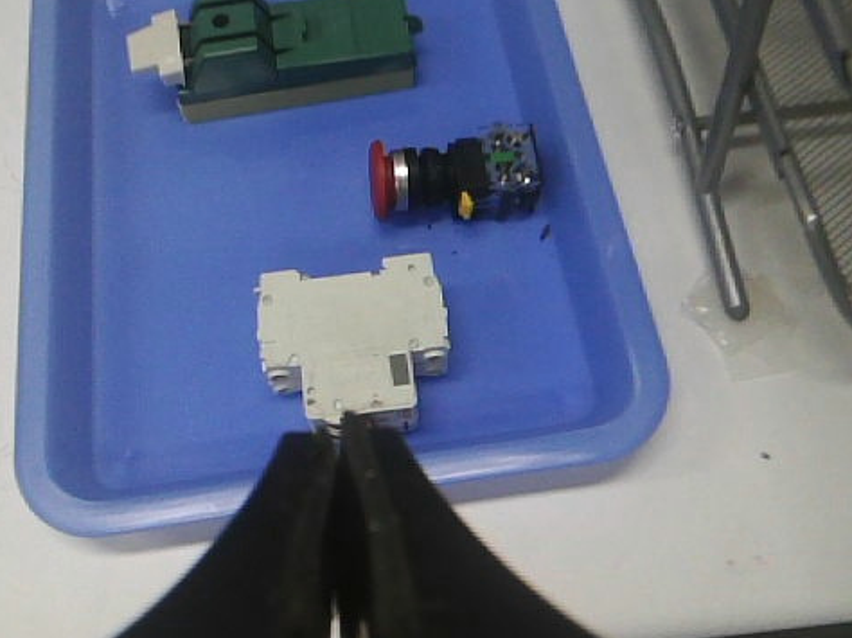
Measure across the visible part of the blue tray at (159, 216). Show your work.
Real size ≈ 26.1 cm
Edges: (23, 239), (599, 155)
Apparent size = √((599 − 23)² + (239 − 155)²) = 582 px
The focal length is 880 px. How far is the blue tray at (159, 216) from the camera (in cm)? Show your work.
Distance from the camera = focal length × real size / apparent size = 880 × 26.1 / 582 = 39.5 cm
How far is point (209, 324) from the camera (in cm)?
40.5
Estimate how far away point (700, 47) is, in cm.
44.0
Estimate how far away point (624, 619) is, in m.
0.33
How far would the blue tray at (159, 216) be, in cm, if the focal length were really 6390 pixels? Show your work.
Distance from the camera = focal length × real size / apparent size = 6390 × 26.1 / 582 = 286.6 cm
